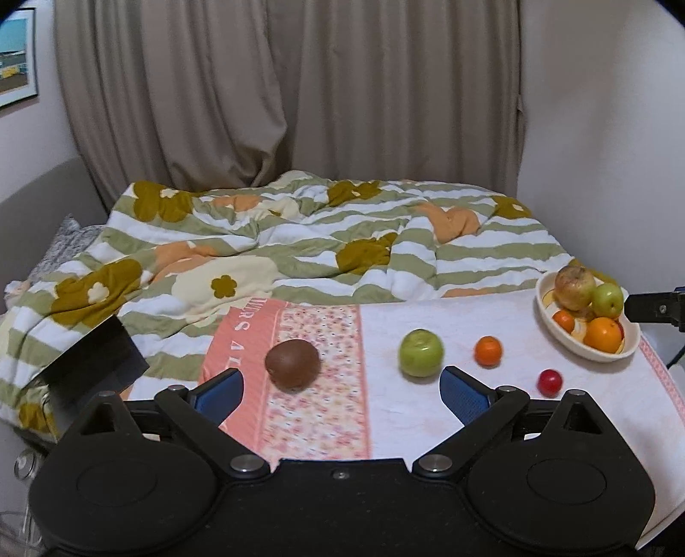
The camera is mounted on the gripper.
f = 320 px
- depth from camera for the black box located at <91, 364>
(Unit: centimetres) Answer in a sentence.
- The camera is separated from the black box located at <91, 364> by 60 cm.
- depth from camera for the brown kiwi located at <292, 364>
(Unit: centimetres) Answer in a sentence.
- The camera is separated from the brown kiwi located at <292, 364> by 34 cm.
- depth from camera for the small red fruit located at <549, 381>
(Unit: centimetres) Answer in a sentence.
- The camera is separated from the small red fruit located at <549, 381> by 30 cm.
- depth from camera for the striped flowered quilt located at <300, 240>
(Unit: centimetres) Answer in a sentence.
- The camera is separated from the striped flowered quilt located at <300, 240> by 93 cm.
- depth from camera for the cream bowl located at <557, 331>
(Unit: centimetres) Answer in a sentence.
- The camera is separated from the cream bowl located at <557, 331> by 35 cm.
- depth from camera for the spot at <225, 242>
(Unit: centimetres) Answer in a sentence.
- The camera is separated from the spot at <225, 242> by 92 cm.
